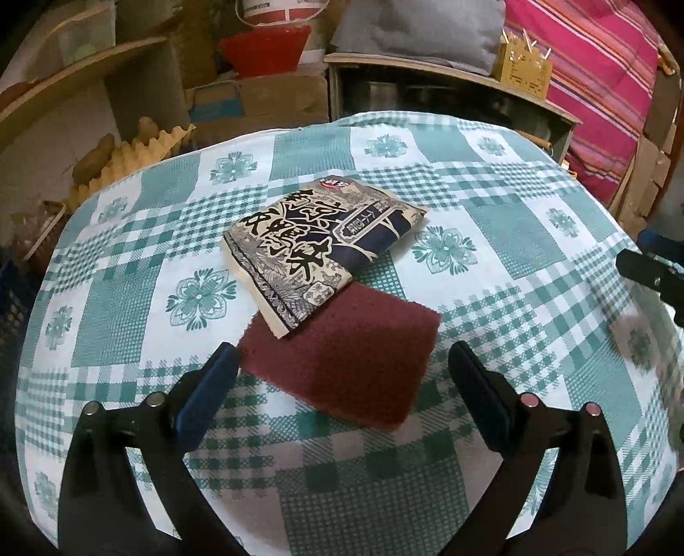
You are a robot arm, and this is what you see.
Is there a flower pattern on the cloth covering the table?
Yes, the cloth has green flowers printed on it.
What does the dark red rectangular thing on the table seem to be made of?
It seems to be made of a soft, fuzzy fabric or sponge-like material.
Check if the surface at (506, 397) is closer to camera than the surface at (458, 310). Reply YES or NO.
YES
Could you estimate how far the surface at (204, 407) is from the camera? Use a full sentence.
The depth of the surface at (204, 407) is 2.9 in.
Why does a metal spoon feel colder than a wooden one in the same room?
Metal conducts heat away from your hand faster than wood does, so it feels colder even at the same temperature.
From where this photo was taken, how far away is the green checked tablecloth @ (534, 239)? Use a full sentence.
The depth of the green checked tablecloth @ (534, 239) is 7.0 in.
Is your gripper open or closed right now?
It is open.
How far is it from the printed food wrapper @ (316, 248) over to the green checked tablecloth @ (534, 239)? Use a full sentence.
From the printed food wrapper @ (316, 248) to the green checked tablecloth @ (534, 239) it is 7.1 in.
